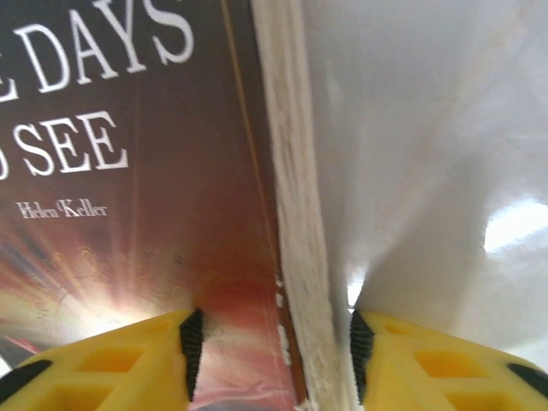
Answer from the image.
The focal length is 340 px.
Prompt: Guess how far the surface at column 425, row 332 is from the lens.
a) 7.6 cm
b) 3.9 cm
Response: a) 7.6 cm

Prompt: is the camera less than 3 cm away from the surface at column 324, row 151
a) No
b) Yes
Response: a) No

Prompt: How far apart, point to point, are the surface at column 189, row 94 and the surface at column 324, row 151?
a) 1.9 cm
b) 1.2 cm
c) 2.9 cm
d) 0.7 cm
Response: c) 2.9 cm

Prompt: Please report the distance between the lens and the surface at column 271, row 223.
a) 3.5 cm
b) 1.7 cm
c) 0.8 cm
d) 7.2 cm
Response: d) 7.2 cm

Prompt: Tell me if the surface at column 351, row 223 is beyond 10 cm from the camera.
a) Yes
b) No
Response: b) No

Prompt: How much distance separates the camera from the surface at column 510, row 248?
a) 7.0 cm
b) 30.5 cm
c) 11.4 cm
d) 18.7 cm
Response: a) 7.0 cm

Prompt: How far is the surface at column 271, row 223 located from the surface at column 425, row 332?
a) 2.3 cm
b) 1.3 cm
c) 8.0 cm
d) 4.3 cm
Response: d) 4.3 cm

